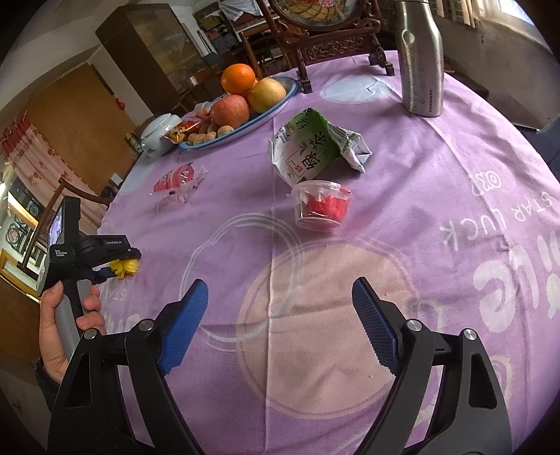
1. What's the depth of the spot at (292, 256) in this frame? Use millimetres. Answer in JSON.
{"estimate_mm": 201}
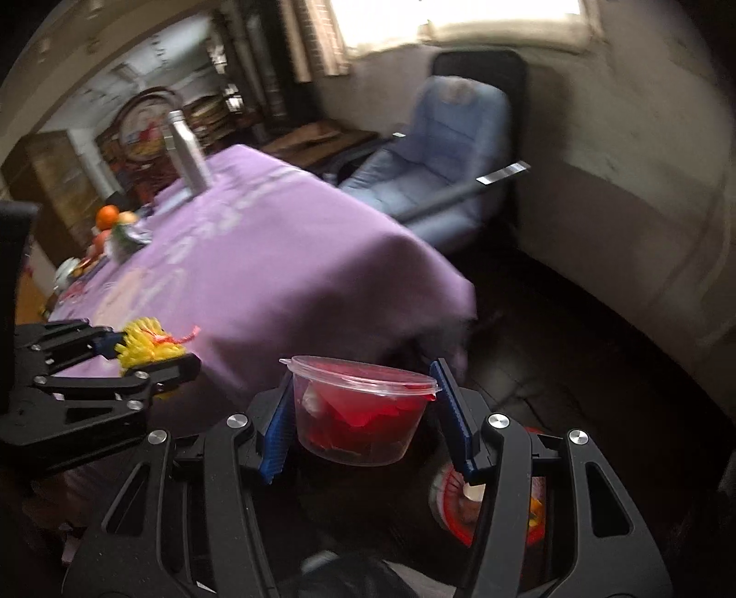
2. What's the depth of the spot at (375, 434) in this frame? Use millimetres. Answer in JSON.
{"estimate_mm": 90}
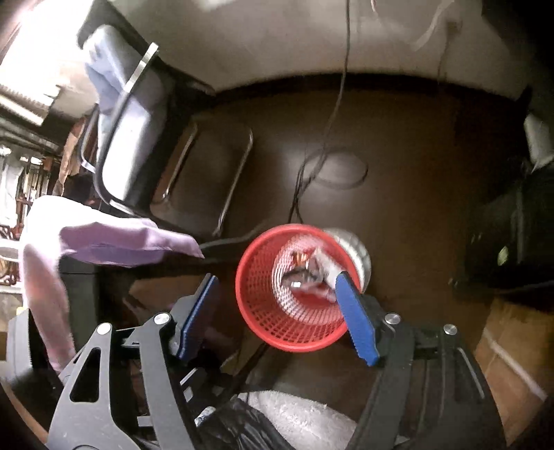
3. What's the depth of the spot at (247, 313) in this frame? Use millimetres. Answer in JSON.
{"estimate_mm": 345}
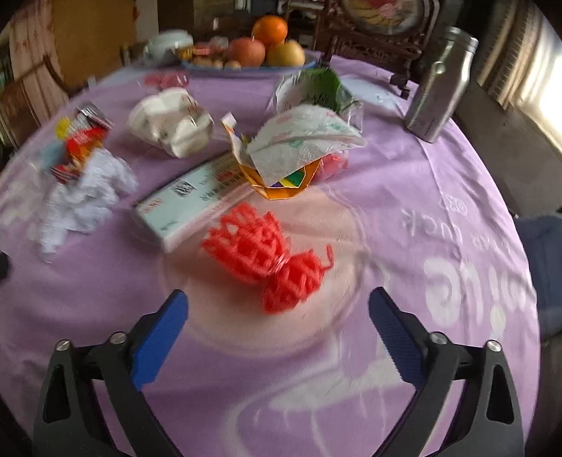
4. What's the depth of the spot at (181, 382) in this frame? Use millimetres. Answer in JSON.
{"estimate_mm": 103}
